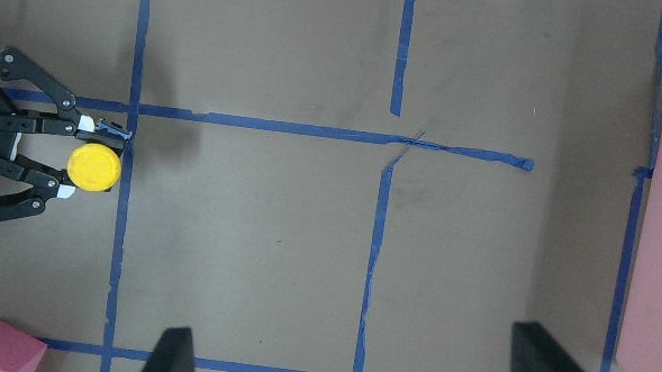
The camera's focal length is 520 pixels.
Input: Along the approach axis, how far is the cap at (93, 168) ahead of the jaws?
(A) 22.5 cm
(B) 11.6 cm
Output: (A) 22.5 cm
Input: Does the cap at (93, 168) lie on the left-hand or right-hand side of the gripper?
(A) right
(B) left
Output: (B) left
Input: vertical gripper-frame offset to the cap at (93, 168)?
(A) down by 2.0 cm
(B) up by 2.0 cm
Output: (B) up by 2.0 cm
